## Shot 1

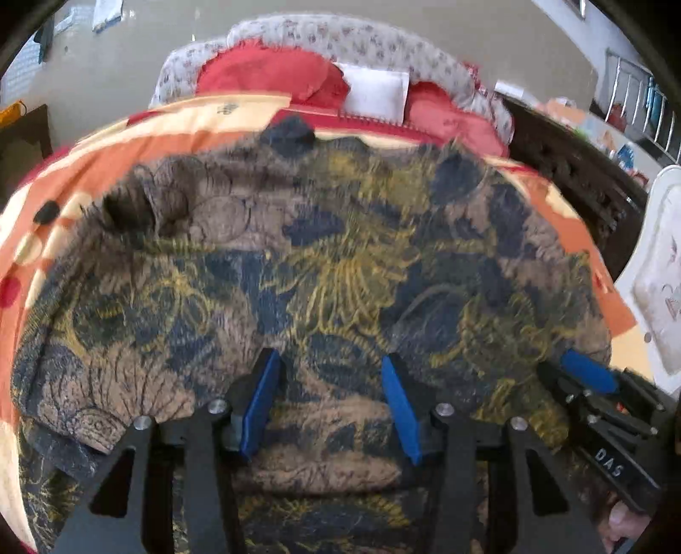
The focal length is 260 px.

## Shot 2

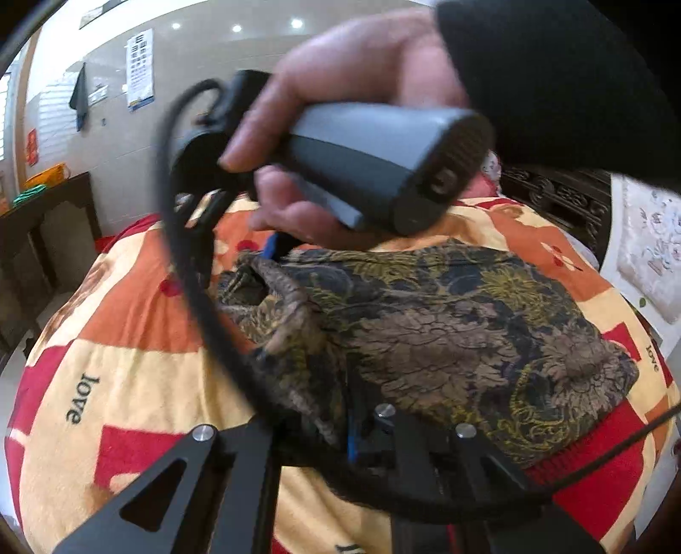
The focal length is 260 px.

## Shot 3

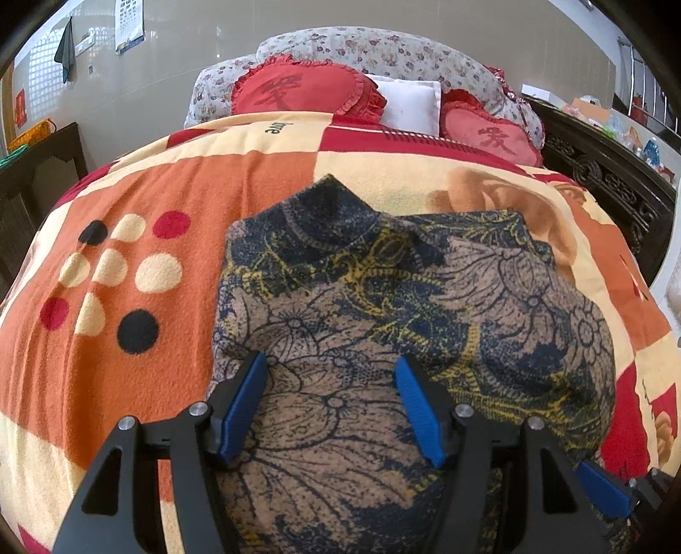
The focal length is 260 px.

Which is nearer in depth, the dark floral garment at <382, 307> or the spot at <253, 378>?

The spot at <253, 378>.

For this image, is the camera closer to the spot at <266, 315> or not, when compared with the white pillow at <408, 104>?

Yes.

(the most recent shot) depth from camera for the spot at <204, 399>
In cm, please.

10.7 cm.

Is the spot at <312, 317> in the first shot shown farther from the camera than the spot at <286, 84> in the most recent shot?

No.

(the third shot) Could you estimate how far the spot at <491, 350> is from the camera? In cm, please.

9.8 cm.

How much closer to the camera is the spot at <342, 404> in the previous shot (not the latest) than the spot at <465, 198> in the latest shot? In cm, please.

8.3 cm.

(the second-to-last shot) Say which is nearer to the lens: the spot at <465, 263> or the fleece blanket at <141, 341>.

The fleece blanket at <141, 341>.

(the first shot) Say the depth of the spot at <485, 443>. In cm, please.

5.9 cm.

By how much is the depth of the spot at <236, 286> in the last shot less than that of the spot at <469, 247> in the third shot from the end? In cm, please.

3.0 cm.

